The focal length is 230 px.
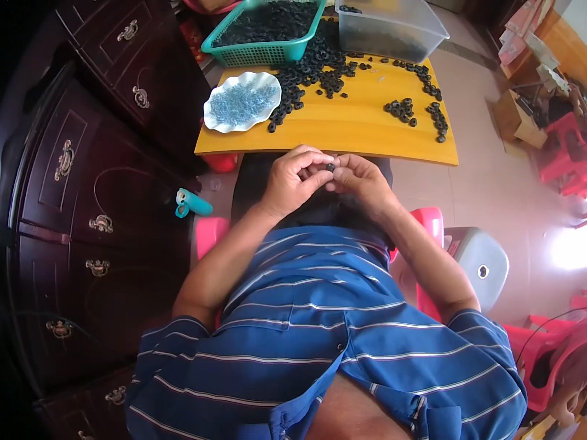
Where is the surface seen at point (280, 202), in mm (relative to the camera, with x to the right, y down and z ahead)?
(-21, -27, 347)

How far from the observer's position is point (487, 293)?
502 mm

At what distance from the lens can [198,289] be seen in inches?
13.24

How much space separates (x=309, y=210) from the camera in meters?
0.437

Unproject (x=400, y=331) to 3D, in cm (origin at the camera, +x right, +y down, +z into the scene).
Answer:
(11.6, 12.7, 21.1)

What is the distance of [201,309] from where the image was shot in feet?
1.102

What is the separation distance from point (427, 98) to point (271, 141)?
40.3cm

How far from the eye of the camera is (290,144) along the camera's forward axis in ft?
1.430

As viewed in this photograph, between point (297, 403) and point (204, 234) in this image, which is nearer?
point (297, 403)

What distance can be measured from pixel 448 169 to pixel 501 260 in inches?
22.04

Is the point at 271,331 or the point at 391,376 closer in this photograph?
the point at 391,376

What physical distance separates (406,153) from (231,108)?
39.4 cm

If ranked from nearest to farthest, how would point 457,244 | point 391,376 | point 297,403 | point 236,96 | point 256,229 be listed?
point 297,403 < point 391,376 < point 256,229 < point 236,96 < point 457,244

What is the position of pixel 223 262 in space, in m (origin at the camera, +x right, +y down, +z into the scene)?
(-0.114, 0.066, 0.349)

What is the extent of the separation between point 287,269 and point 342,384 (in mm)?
183

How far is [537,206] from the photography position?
721 millimetres

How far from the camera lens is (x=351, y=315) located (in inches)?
9.60

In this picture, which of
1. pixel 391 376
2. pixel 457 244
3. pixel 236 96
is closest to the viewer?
pixel 391 376

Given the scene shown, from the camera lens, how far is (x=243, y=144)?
1.490 feet

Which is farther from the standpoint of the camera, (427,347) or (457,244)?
(457,244)

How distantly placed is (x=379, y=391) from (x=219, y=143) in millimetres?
504

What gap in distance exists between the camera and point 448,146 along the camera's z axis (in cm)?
40.0

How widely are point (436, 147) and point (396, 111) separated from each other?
0.120 metres
